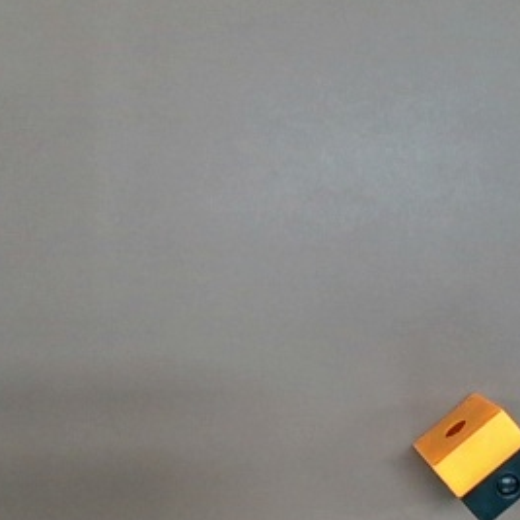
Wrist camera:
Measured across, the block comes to 88 millimetres.
